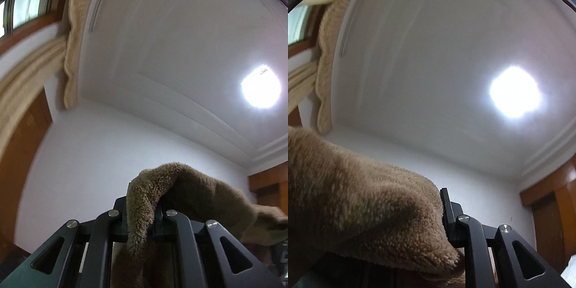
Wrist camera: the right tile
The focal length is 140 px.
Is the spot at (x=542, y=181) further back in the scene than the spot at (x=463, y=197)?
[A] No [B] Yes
[B] Yes

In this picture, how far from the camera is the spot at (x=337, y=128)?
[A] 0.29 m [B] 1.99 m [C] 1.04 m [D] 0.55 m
[B] 1.99 m

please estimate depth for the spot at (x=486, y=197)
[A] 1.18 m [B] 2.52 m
[B] 2.52 m

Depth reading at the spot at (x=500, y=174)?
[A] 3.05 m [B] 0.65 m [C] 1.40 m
[A] 3.05 m

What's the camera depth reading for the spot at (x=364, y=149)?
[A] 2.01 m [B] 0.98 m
[A] 2.01 m

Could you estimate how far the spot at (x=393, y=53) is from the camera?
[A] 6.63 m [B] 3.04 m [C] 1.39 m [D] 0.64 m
[C] 1.39 m

